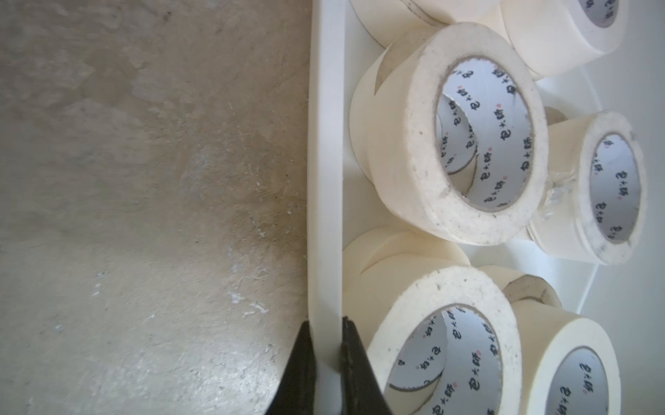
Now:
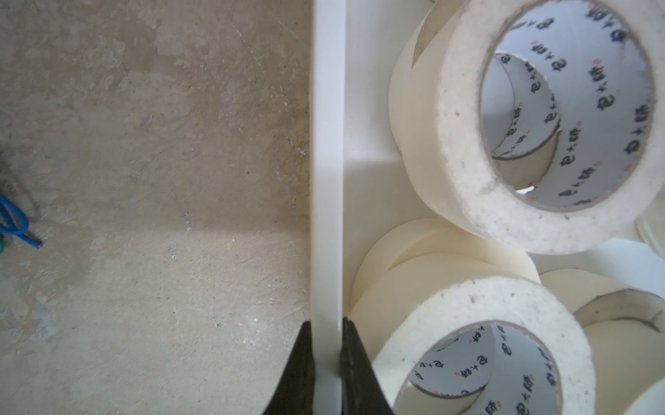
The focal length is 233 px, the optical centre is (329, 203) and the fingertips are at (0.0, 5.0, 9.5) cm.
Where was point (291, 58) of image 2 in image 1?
[275, 145]
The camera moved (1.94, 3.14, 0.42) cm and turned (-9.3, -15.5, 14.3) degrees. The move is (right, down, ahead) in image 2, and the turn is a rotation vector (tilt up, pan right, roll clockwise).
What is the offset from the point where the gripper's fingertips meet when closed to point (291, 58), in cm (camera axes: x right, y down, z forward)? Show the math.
Same point in image 1: (275, 145)
Lens distortion: small, but non-square pixels can throw off triangulation
Depth ≈ 15.4 cm
Right of the camera ≈ -2.5 cm
Down from the camera ≈ -9.0 cm
From the fingertips = (right, down, depth) - fingertips = (-2.5, -9.0, 15.4) - (0.0, 5.0, 9.5) = (-2.5, -14.0, 5.9) cm
If I closed now, would that point be between the fingertips? no
